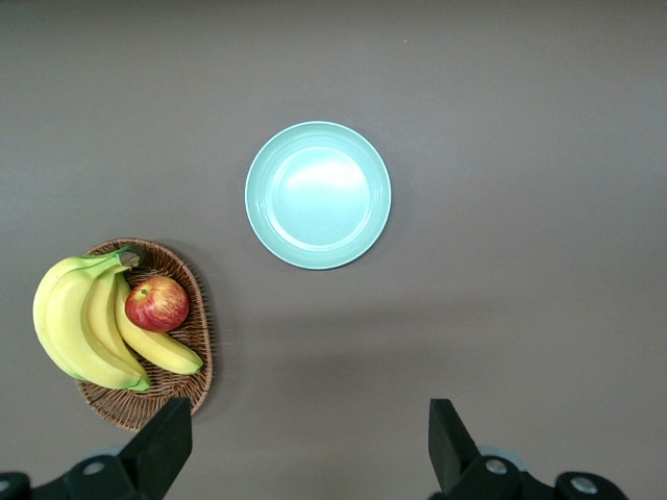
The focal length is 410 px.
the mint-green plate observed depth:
559 mm
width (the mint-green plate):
196 mm
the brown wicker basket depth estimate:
585 mm
